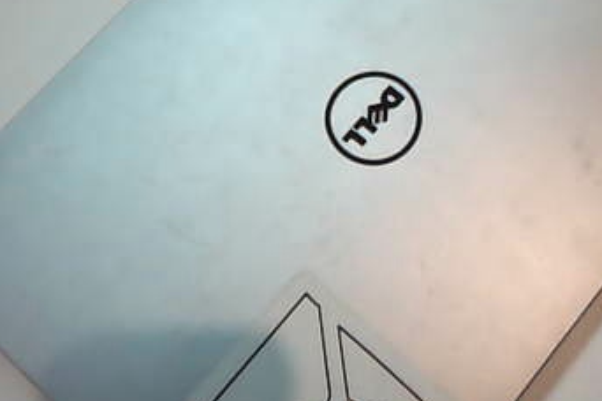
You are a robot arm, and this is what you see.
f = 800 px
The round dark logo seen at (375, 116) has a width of 3.9 cm.
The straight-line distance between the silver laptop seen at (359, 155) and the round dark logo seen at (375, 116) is 1.7 cm.
